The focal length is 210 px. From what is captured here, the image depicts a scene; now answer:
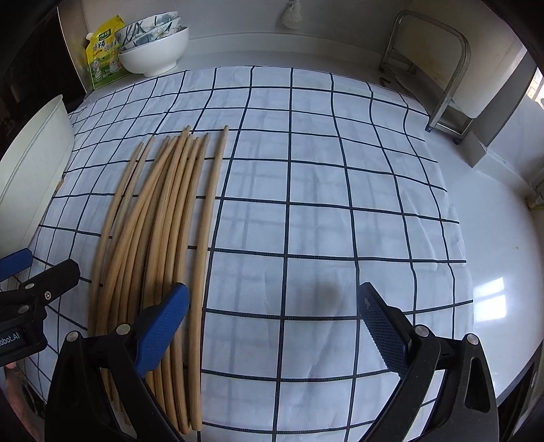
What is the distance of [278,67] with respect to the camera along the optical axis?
19.1 cm

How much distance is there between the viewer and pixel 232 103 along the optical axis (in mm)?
195

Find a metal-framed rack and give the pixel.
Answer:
(432,64)

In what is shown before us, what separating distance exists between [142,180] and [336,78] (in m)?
0.23

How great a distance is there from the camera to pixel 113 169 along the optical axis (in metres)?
0.15

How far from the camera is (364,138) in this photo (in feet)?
0.59

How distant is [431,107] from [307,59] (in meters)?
0.23

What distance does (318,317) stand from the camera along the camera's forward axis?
0.11 meters

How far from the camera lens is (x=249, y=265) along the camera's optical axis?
0.415 ft

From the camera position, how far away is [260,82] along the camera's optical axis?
7.73 inches

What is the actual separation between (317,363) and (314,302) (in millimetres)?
38

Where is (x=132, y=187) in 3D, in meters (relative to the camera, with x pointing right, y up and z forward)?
(-0.118, 0.038, 0.144)

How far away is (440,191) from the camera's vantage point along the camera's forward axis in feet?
0.52

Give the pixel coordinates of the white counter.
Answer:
(492, 238)

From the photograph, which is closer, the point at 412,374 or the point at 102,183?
the point at 412,374

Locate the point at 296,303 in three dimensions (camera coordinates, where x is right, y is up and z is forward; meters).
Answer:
(0.014, -0.042, 0.118)

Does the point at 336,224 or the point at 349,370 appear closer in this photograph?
the point at 349,370

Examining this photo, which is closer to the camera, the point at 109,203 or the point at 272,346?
the point at 272,346

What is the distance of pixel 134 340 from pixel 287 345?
0.08m
